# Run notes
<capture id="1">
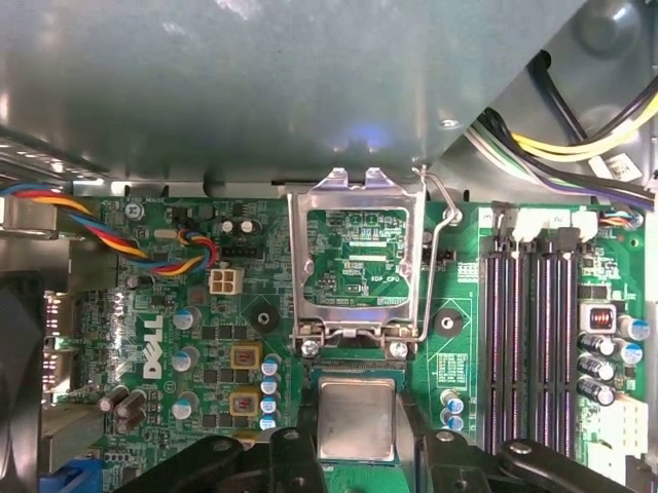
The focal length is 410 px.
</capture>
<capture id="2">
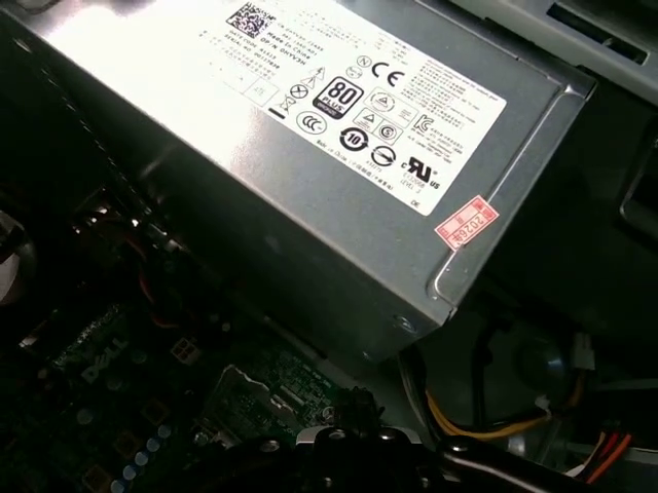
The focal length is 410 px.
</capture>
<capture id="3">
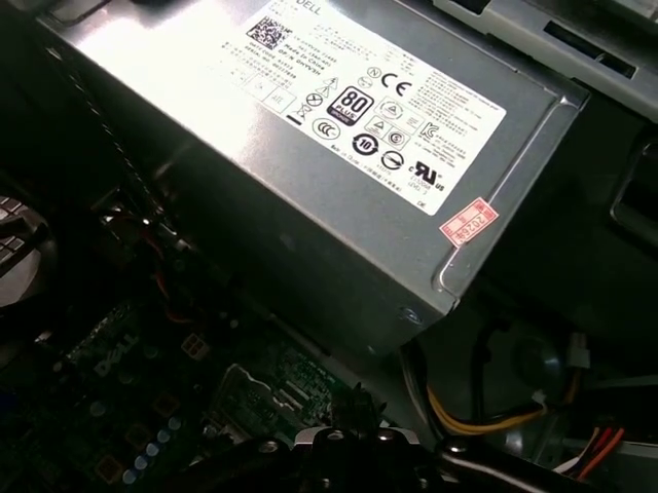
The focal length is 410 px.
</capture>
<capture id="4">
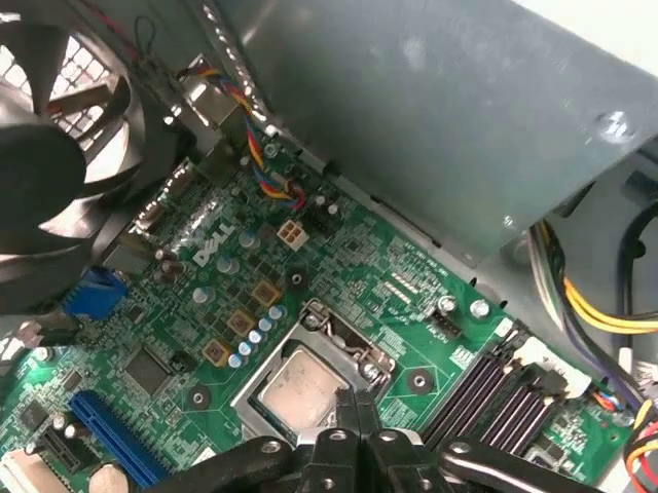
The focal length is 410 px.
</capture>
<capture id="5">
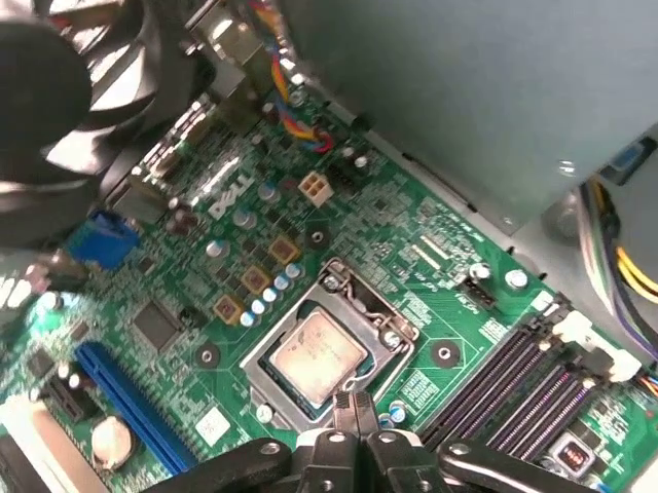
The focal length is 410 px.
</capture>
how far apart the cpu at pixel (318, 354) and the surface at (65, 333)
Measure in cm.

roughly 13.1 cm

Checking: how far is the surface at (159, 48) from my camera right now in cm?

Estimated at 13.1 cm.

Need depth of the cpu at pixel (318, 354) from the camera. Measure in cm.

Somewhere near 17.3 cm.

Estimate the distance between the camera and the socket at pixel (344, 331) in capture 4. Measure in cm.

The depth is 19.2 cm.

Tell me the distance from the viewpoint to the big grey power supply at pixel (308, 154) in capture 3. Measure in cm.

10.4 cm from the camera.

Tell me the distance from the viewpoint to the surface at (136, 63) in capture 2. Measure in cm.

About 10.2 cm from the camera.

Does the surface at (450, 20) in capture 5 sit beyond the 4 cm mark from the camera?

yes

